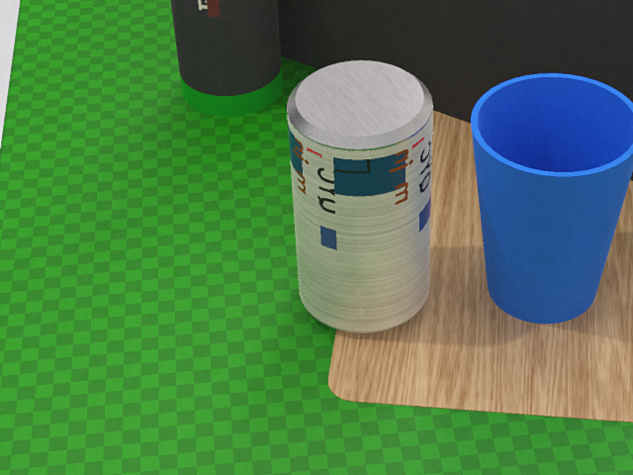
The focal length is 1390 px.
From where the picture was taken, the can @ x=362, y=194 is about 62.1 cm away.
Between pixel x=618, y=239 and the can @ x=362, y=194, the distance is 17.6 cm.
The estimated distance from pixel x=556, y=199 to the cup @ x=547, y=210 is 0.8 cm.
